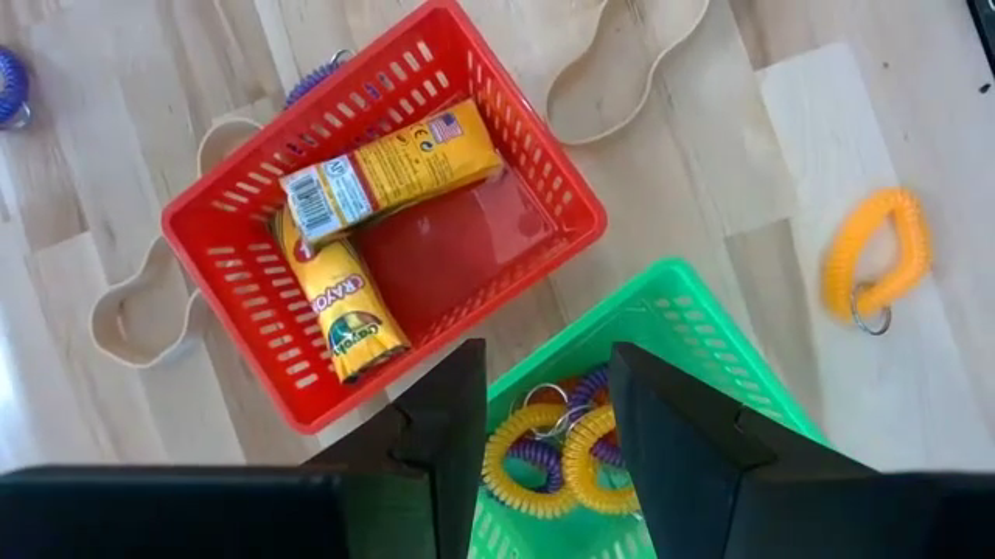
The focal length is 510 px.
Tell me the sideways distance I'd have to cover to line up with the red basket near (457, 253). (Unit: cm) No need to be exact.
3 centimeters to the left
Tell me the sideways distance I'd have to cover to line up with the small packet near (361, 333). (Unit: cm) No need to be exact.
7 centimeters to the left
Tell me the sideways distance I'd have to cover to line up with the green basket near (661, 312). (Unit: cm) No need to be exact.
6 centimeters to the right
How far ahead of the fingertips is the green basket near (661, 312), measured along the gripper's pointing direction? (Unit: cm) No need to be exact.
about 12 centimeters
